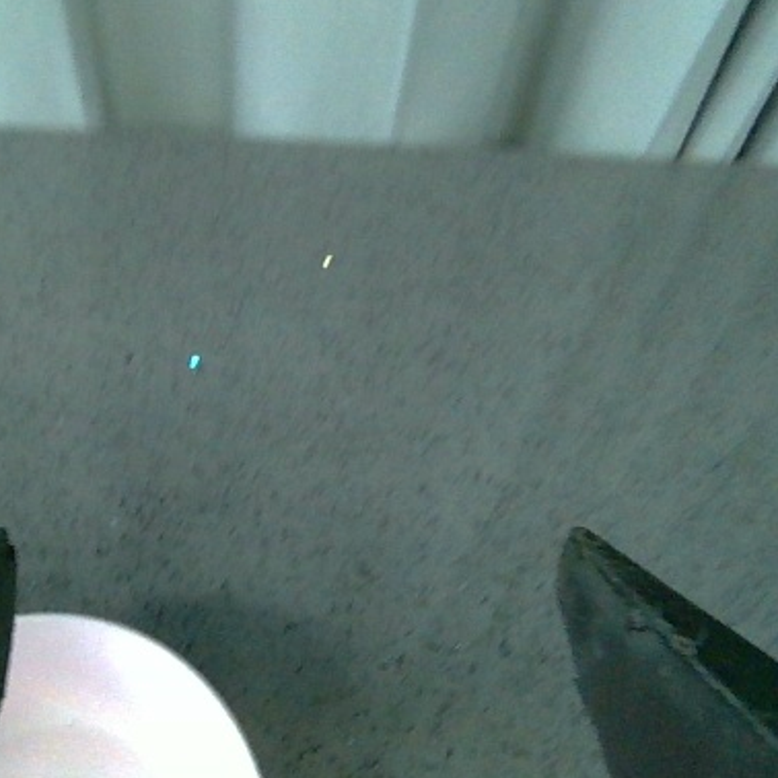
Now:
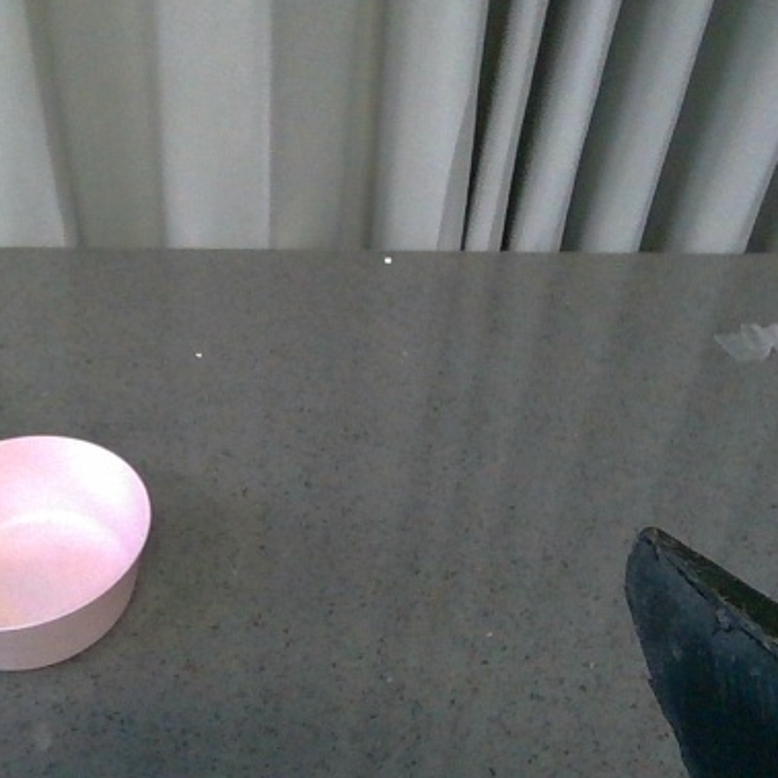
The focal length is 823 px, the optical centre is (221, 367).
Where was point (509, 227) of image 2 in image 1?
[757, 130]
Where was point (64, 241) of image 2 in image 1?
[83, 119]
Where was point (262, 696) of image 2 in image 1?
out of view
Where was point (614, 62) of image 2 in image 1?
out of view
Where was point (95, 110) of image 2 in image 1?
out of view
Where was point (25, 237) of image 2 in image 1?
[25, 110]
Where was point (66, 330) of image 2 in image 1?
[91, 292]
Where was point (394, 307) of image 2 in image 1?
[588, 264]
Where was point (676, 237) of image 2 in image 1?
out of view
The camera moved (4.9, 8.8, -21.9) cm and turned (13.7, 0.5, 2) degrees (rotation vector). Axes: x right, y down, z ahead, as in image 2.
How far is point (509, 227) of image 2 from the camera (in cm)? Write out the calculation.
Same point in image 1: (757, 130)
Lens distortion: too large to triangulate
Estimated depth ~ 70.0 cm
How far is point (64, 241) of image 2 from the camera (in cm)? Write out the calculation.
Same point in image 1: (83, 119)
Lens distortion: small
Without the rotation = (83, 119) rotated by (-13.7, -0.5, -2) degrees = (76, 327)
Shift in y = 327 - 241 = 86 px
Pixels from centre = 327 - 367 = -40 px
Depth = (focal length * move down - pixels from centre * move ahead) / shift = (823 * 8.8 - (-40) * (-21.9)) / 86 = (7242.4 - 876) / 86 = 6366.4 / 86 = 74.0 cm
